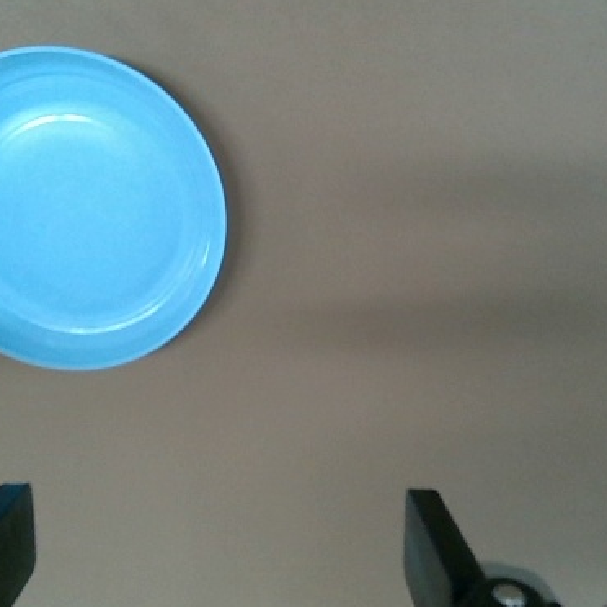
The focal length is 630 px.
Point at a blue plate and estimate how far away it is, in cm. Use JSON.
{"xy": [61, 206], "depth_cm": 39.1}
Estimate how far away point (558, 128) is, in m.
0.38
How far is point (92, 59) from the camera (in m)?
0.35
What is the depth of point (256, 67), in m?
0.37
